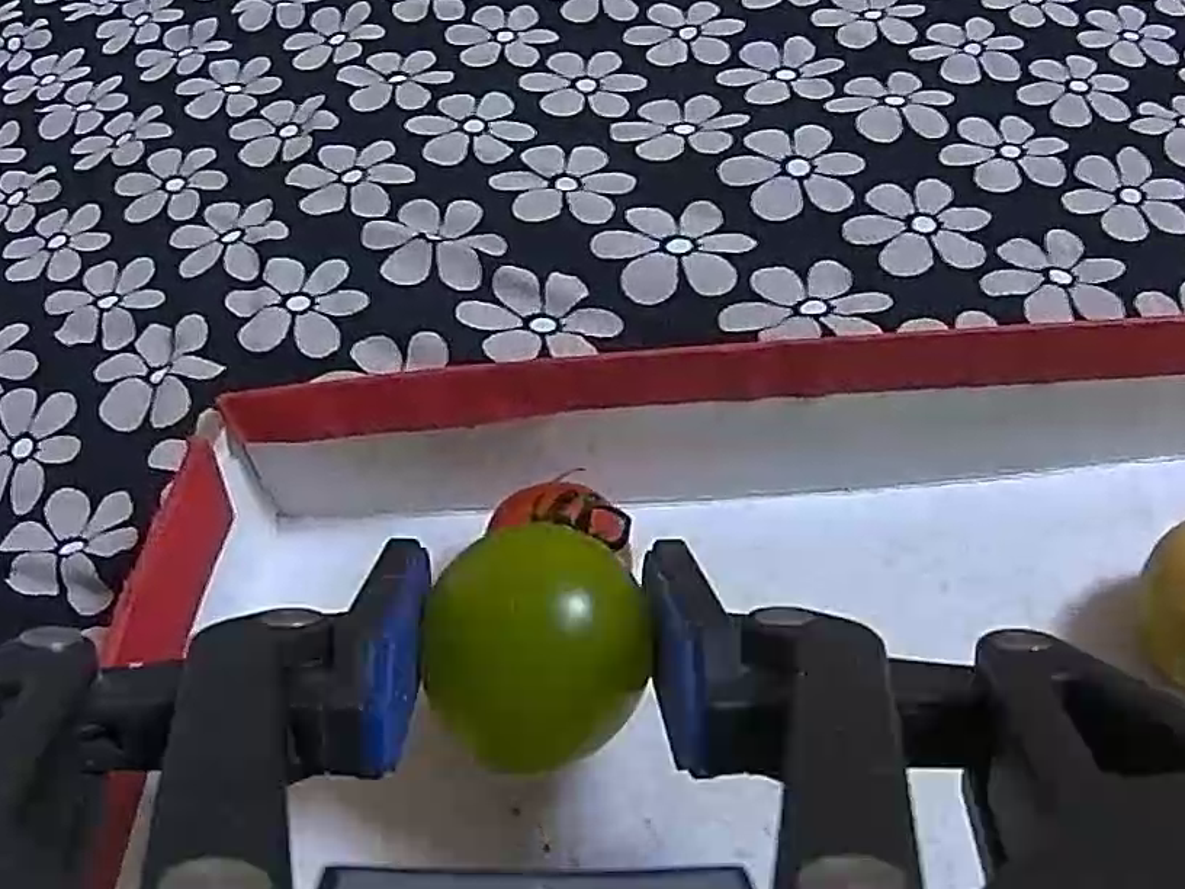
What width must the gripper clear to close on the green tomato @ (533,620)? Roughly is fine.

3 cm

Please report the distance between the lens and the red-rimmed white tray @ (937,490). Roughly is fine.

19 cm

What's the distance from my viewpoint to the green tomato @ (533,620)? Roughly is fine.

13 cm

